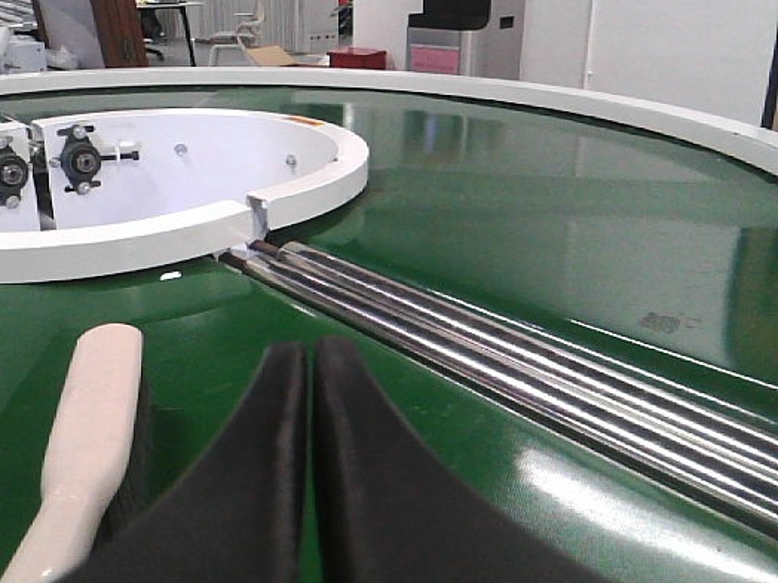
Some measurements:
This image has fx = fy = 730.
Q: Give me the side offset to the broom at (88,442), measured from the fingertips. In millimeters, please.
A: 93 to the left
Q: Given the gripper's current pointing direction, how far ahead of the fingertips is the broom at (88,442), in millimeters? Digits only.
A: 165
